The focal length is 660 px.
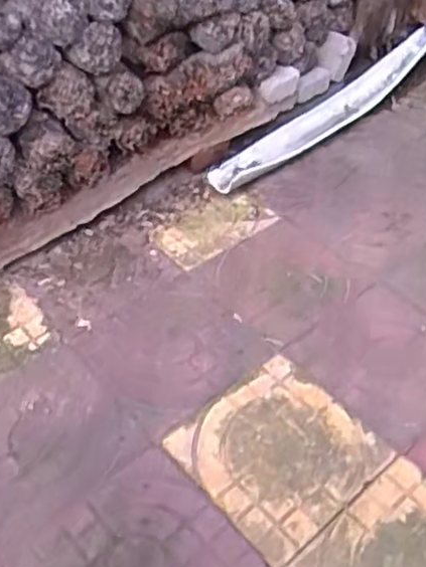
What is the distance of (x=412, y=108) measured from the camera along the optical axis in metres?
1.692

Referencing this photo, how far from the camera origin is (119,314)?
3.895 feet

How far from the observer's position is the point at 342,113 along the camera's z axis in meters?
1.639

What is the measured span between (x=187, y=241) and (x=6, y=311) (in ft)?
1.194

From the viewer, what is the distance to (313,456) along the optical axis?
97.6 cm

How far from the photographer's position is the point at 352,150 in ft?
5.086

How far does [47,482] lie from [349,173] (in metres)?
0.903

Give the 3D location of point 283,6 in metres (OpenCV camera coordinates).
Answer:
(0.155, -0.608, 1.404)

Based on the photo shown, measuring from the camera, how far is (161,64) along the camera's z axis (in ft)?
4.218

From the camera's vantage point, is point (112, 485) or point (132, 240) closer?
point (112, 485)

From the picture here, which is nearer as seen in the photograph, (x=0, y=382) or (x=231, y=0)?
(x=0, y=382)

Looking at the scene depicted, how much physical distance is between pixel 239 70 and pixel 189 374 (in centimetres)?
67.2

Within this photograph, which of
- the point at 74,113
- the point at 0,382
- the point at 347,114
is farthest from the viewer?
the point at 347,114

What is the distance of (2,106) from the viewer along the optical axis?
1129 mm

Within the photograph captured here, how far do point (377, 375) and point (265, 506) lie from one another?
28.6cm

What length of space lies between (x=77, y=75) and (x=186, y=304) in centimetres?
45.7

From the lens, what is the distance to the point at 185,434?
1.005 m

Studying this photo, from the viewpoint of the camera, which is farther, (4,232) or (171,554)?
(4,232)

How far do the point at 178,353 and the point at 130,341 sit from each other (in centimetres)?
8.7

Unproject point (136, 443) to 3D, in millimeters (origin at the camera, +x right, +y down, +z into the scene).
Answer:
(-111, 233, 992)

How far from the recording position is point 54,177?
1.241 meters

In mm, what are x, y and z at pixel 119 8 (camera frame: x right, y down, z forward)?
(-169, -500, 1175)

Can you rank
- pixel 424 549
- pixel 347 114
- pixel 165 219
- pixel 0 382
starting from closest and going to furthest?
1. pixel 424 549
2. pixel 0 382
3. pixel 165 219
4. pixel 347 114
